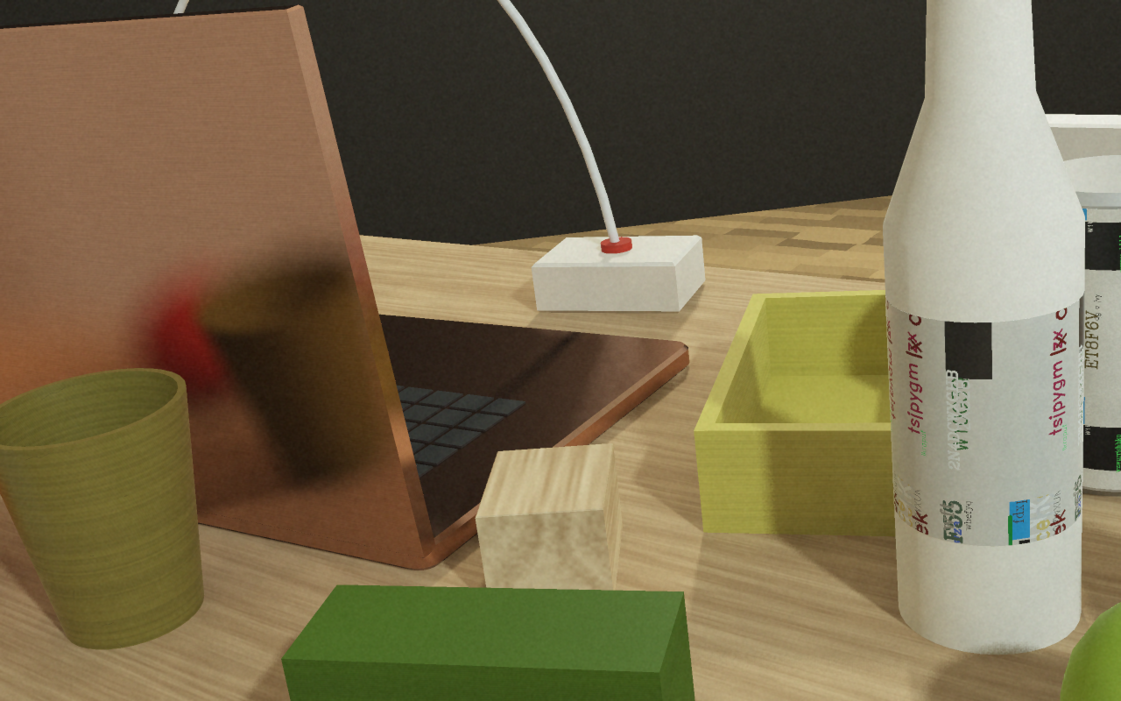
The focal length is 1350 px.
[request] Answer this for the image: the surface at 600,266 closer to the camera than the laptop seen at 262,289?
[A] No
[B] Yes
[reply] A
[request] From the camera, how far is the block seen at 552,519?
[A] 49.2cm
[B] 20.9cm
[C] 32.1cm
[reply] A
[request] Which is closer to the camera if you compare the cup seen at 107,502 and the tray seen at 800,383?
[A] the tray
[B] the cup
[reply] B
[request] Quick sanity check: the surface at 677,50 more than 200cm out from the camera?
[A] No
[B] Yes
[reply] B
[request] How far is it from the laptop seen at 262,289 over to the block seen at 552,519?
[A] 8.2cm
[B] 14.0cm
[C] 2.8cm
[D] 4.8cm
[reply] B
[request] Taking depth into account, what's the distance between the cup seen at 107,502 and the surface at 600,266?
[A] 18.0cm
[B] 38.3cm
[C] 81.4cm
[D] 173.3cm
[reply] B
